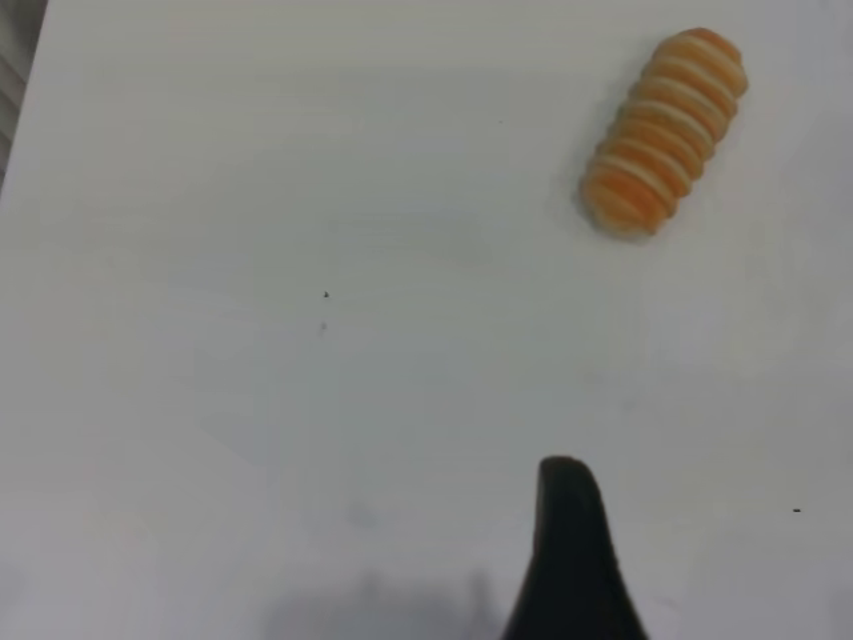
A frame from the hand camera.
1. What is the longest measurement of the bread?
14.3cm.
2. Compared to 10cm, is the bread wider? Return a boolean.
False
